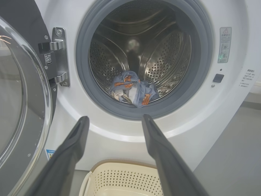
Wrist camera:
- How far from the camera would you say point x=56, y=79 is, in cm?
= 27.8
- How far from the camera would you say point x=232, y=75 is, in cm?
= 33.6
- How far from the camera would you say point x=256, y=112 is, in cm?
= 117.0
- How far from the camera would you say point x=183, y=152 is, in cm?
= 46.8
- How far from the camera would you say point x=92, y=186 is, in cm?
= 41.3
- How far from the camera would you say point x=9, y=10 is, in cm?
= 14.4
